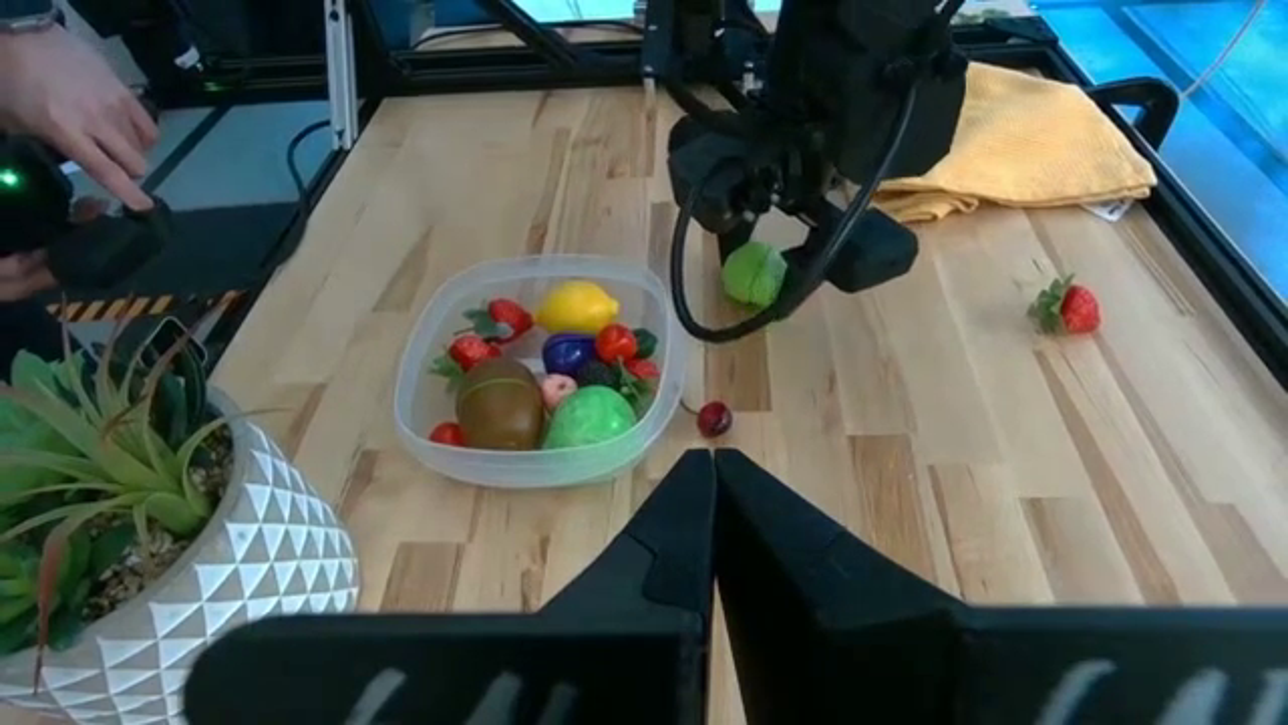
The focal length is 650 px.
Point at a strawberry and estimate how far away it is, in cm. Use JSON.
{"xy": [1061, 311], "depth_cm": 43.3}
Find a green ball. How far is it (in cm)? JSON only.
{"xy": [753, 272], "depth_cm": 44.9}
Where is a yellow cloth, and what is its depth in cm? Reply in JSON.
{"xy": [1039, 154], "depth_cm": 53.7}
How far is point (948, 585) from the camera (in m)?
0.335
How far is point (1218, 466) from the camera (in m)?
0.370
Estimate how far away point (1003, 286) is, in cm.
47.5
